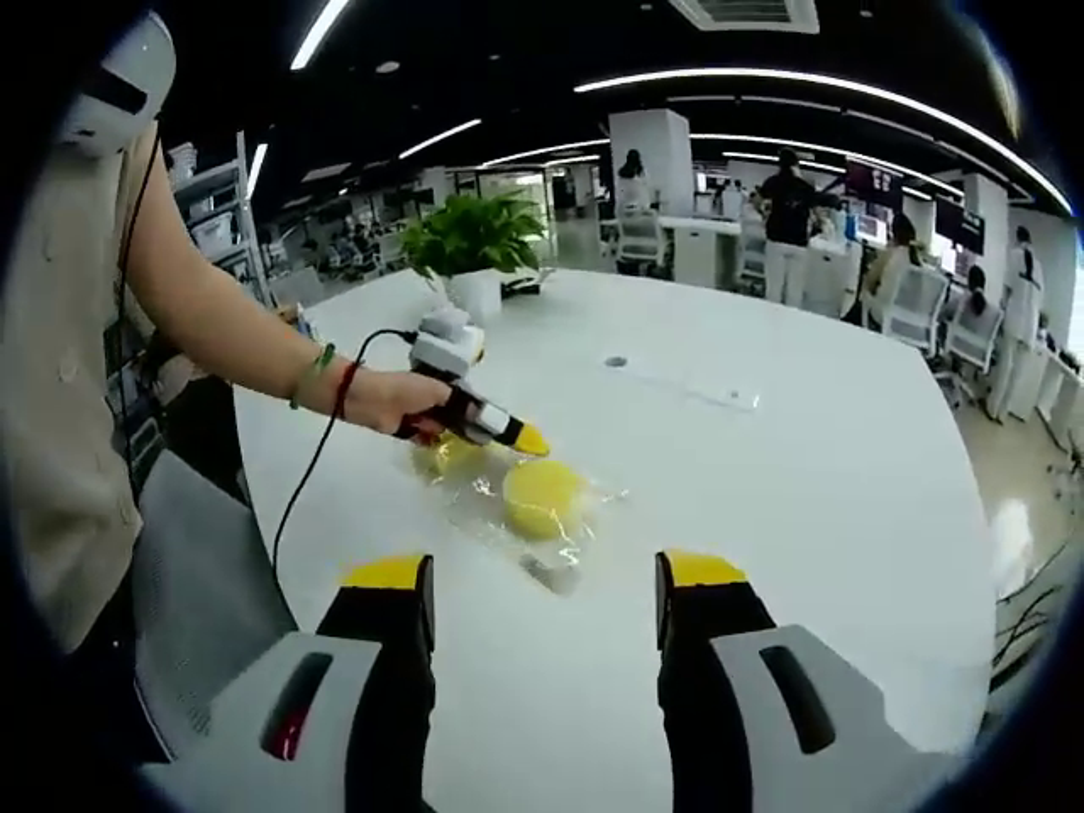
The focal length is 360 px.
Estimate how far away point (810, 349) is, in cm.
59.8
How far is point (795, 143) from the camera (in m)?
3.56
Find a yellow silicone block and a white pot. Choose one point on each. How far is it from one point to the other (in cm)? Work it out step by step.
Yellow silicone block: pixel (544, 490), depth ≈ 33.2 cm
White pot: pixel (471, 292), depth ≈ 84.4 cm
Gap in the image plane ≈ 39.5 cm
Depth gap = 84.4 - 33.2 = 51.2 cm
Distance = sqrt(gap in the image plane^2 + depth gap^2) = sqrt(39.5^2 + 51.2^2) = 64.7 cm
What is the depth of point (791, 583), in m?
0.23
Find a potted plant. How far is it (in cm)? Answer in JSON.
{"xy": [471, 241], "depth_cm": 76.0}
